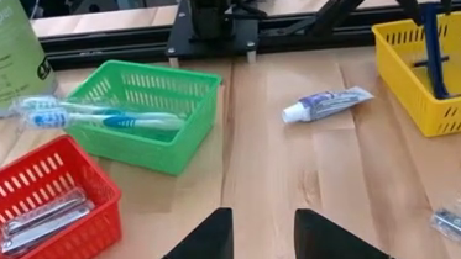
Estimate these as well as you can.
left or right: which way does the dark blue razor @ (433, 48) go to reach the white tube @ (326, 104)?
Left.

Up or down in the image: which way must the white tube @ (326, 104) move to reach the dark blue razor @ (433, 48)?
Up.

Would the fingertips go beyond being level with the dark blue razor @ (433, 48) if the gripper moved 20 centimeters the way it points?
No.

